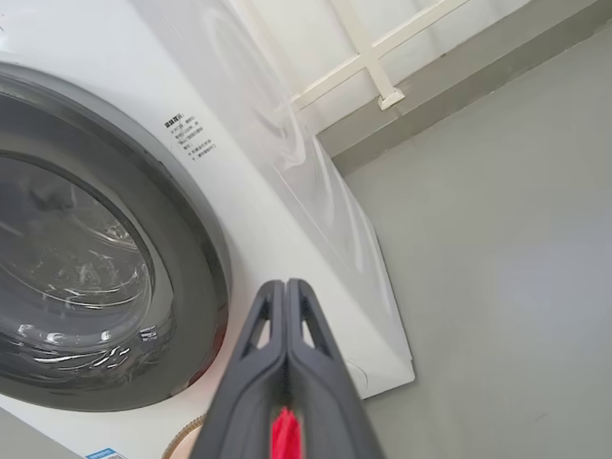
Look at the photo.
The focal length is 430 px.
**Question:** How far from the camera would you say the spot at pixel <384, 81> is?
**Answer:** 116.1 centimeters

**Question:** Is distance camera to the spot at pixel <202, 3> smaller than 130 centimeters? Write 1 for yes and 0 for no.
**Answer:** 1

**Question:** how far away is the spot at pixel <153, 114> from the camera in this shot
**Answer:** 38.9 centimeters

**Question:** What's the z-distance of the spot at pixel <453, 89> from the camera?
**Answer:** 110.2 centimeters

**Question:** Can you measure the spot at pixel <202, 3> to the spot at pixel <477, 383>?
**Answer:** 60.5 centimeters

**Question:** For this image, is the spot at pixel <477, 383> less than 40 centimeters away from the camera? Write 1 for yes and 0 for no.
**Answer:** 0

